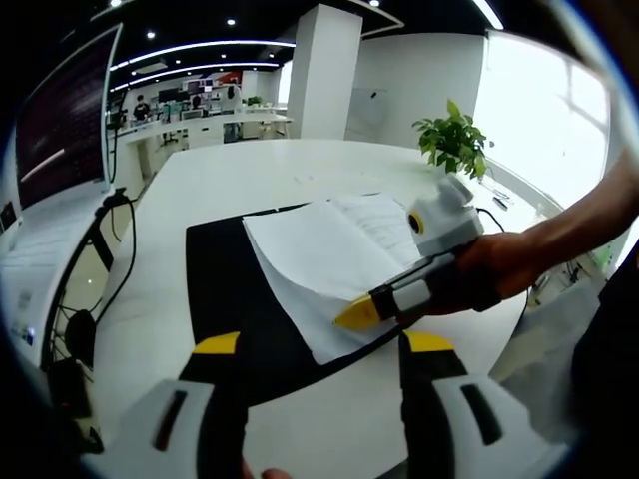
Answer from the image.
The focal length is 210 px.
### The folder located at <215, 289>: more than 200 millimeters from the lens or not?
Yes

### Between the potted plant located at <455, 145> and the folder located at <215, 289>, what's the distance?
Approx. 990 millimeters

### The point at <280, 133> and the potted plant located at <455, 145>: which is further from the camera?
The point at <280, 133>

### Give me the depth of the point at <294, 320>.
Approx. 227 millimeters

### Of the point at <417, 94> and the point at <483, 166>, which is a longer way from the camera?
The point at <417, 94>

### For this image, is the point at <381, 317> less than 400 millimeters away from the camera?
Yes

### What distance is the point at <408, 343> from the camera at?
Approx. 91 millimeters

